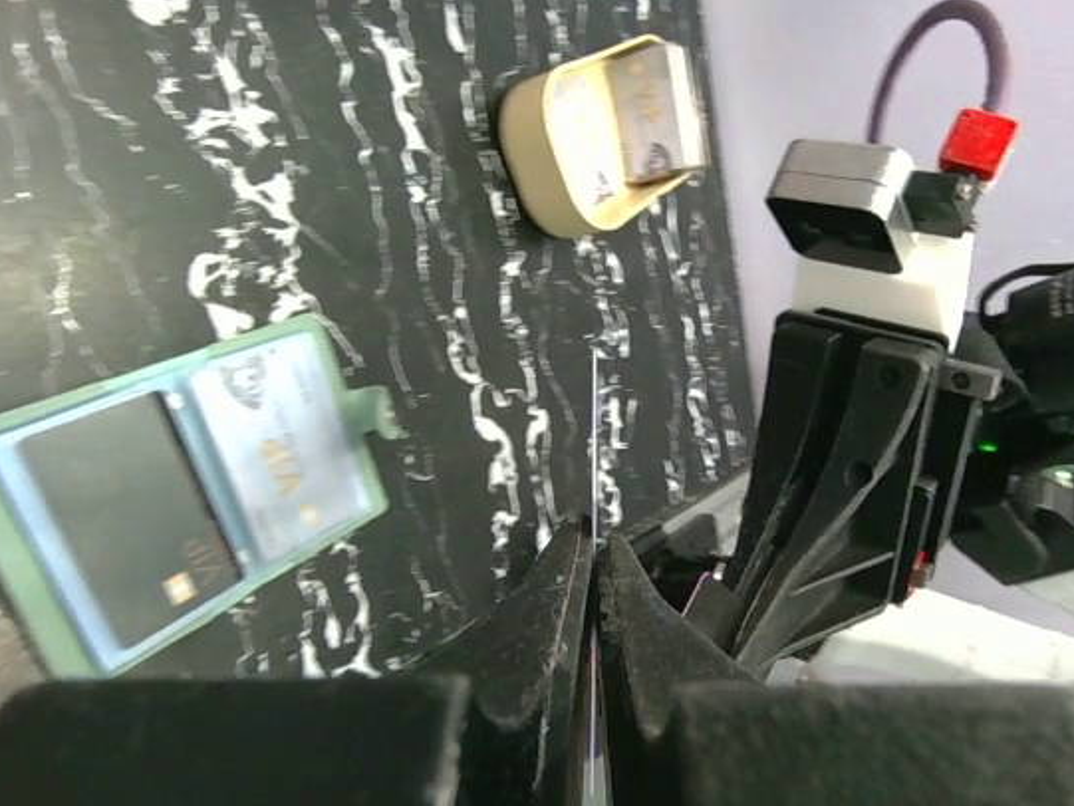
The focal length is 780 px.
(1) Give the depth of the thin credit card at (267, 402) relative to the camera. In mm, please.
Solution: about 340 mm
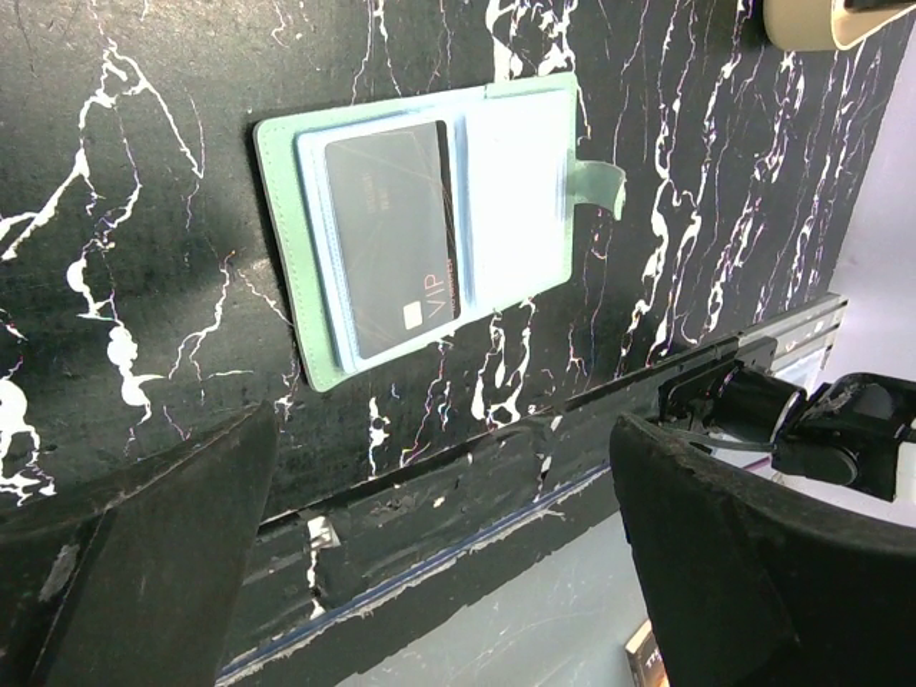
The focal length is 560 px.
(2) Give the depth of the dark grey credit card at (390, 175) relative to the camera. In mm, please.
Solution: about 208 mm
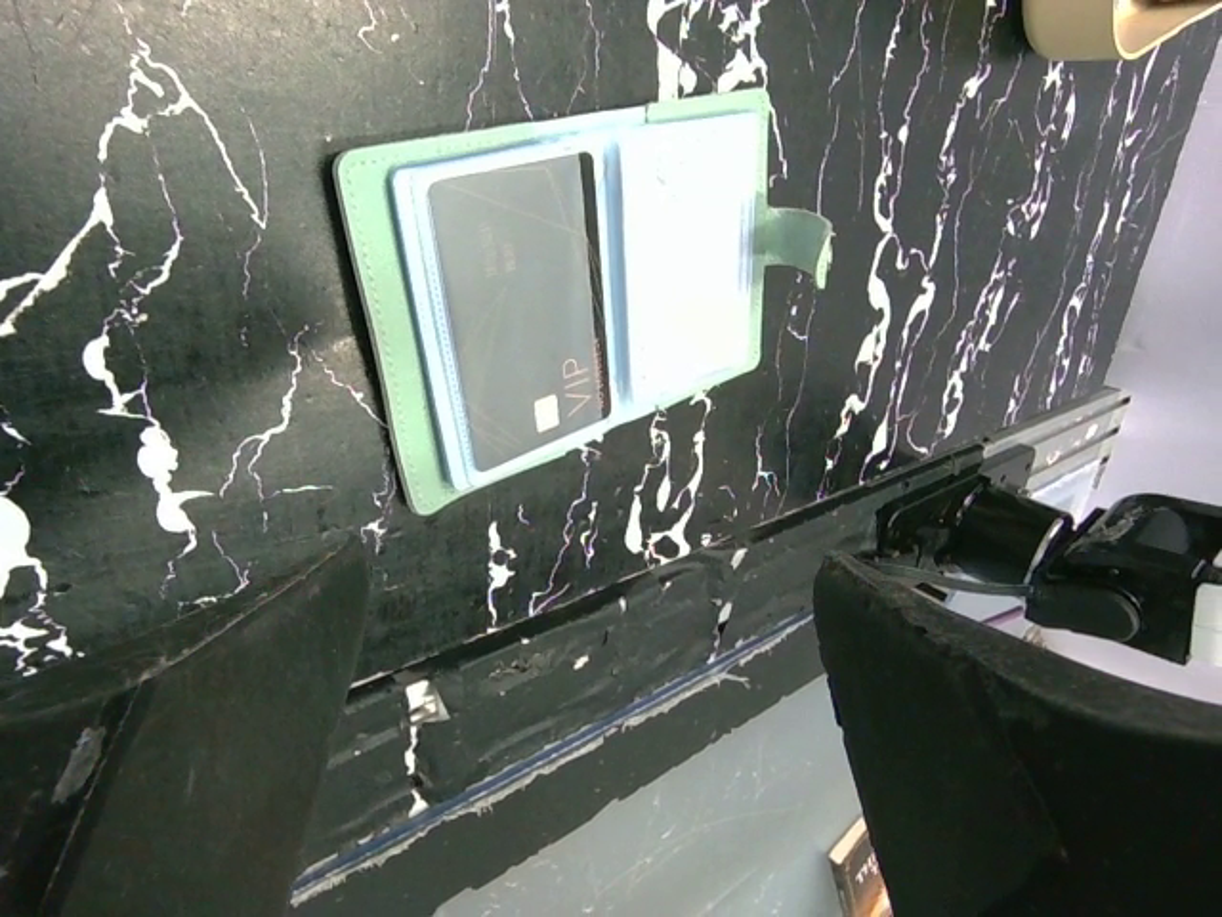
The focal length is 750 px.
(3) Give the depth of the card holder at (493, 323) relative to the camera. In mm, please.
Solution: about 214 mm
